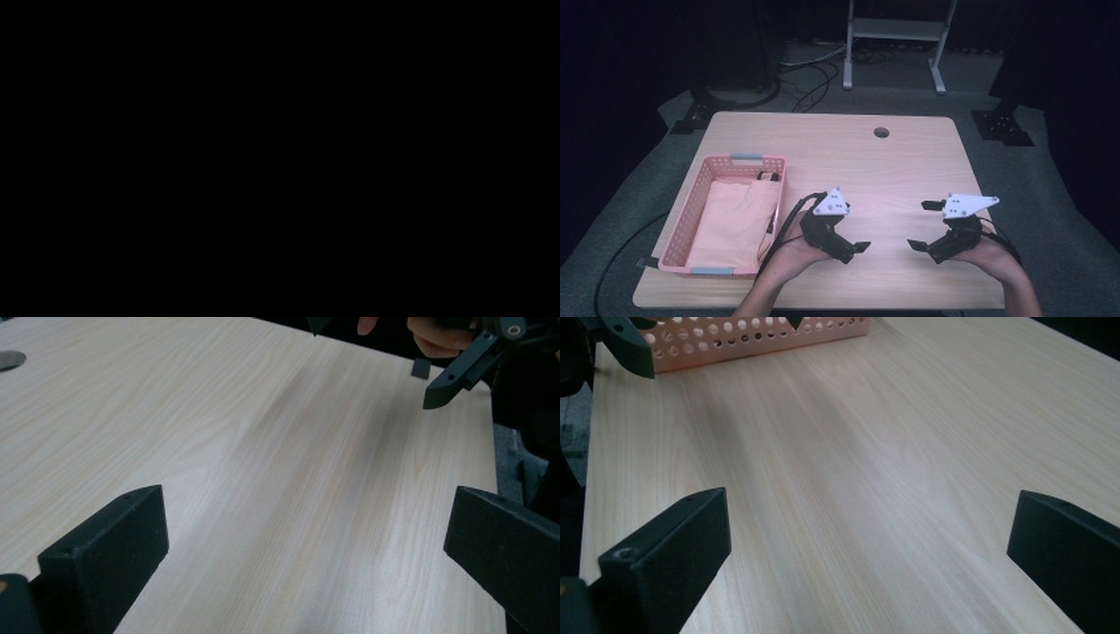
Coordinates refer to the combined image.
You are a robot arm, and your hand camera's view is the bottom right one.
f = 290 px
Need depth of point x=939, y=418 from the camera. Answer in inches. Roughly 11.2in from the viewpoint.
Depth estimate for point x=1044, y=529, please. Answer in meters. I'd estimate 0.074m.
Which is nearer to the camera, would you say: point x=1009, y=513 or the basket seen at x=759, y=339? The nearer one is point x=1009, y=513.
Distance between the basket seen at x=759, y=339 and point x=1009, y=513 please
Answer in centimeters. Close to 31.1cm.
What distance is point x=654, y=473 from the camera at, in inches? It's about 8.8in away.
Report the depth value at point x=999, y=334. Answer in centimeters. Close to 41.6cm.
